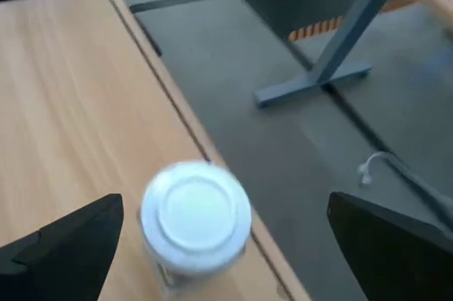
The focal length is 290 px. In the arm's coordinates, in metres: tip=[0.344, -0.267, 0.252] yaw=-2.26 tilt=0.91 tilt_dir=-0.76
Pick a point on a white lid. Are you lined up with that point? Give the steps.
White lid: at (195, 210)
Spot straight below the gripper: (223, 215)
Offset right in the image ≈ -0.011 m
Offset up in the image ≈ 0.002 m
Image right, in the arm's axes = (cos(yaw), sin(yaw)) = (cos(-2.26), sin(-2.26)) = (-0.636, -0.772)
Image up, in the arm's axes = (-sin(yaw), cos(yaw)) = (0.772, -0.636)
Move = offset right × image right + offset up × image up = -0.011 × (-0.636, -0.772) + 0.002 × (0.772, -0.636) = (0.009, 0.007) m
New position = tip + move = (0.344, -0.267) + (0.009, 0.007) = (0.353, -0.260) m
Distance to move = √(0.009² + 0.007²) = 0.011 m
Lined up (within 0.02 m)? 0.011 < 0.02, so yes
